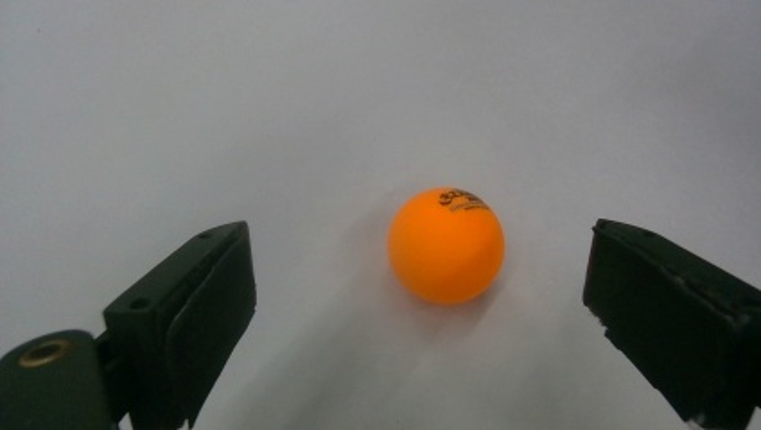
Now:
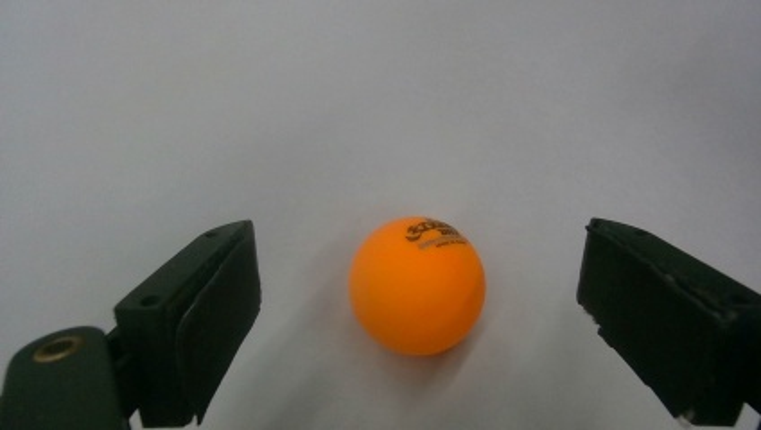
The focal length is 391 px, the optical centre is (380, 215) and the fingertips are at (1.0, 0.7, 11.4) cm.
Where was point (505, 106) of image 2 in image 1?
[519, 97]
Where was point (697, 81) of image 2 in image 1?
[701, 76]
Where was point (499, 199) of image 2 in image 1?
[515, 178]
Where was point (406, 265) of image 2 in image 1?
[439, 225]
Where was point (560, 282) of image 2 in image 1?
[570, 254]
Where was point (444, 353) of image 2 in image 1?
[467, 303]
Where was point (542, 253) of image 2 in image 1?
[554, 226]
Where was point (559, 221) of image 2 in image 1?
[569, 198]
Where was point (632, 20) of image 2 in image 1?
[640, 19]
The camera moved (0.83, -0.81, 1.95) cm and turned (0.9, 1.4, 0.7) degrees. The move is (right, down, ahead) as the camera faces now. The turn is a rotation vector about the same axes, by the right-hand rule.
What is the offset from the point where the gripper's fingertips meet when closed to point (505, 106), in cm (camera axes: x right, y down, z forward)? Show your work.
Match in image 1: (519, 97)
Lens distortion: small
With the camera's turn undone = (519, 97) rotated by (-0.9, -1.4, -0.7) degrees = (506, 103)
Shift in y = 103 - 106 = -3 px, too small to triangulate
Depth by eye ≈ 19.6 cm
Right of the camera = (x - centre x) · depth / focal length = (505 - 380) · 19.6 / 391 = 6.3 cm
Down from the camera = (y - centre y) · depth / focal length = (106 - 215) · 19.6 / 391 = -5.5 cm
Offset = (right, down, depth) - fingertips = (6.3, -5.5, 19.6) - (1.0, 0.7, 11.4) = (5.3, -6.2, 8.2) cm
Between the fingers? no
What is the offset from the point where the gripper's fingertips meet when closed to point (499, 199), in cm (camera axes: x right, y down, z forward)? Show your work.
Match in image 1: (515, 178)
Lens distortion: small
With the camera's turn undone = (515, 178) rotated by (-0.9, -1.4, -0.7) degrees = (504, 183)
Shift in y = 183 - 199 = -16 px
Pixels from centre = 183 - 215 = -32 px
Depth = (focal length · move down - pixels from centre · move ahead) / shift = (391 · (-0.81) - (-32) · 1.95) / (-16) = (-316.71 - (-62.4)) / (-16) = -254.31 / (-16) = 15.9 cm
Right of the camera = (x - centre x) · depth / focal length = (499 - 380) · 15.9 / 391 = 4.8 cm
Down from the camera = (y - centre y) · depth / focal length = (199 - 215) · 15.9 / 391 = -0.7 cm
Offset = (right, down, depth) - fingertips = (4.8, -0.7, 15.9) - (1.0, 0.7, 11.4) = (3.8, -1.4, 4.5) cm
Between the fingers? no
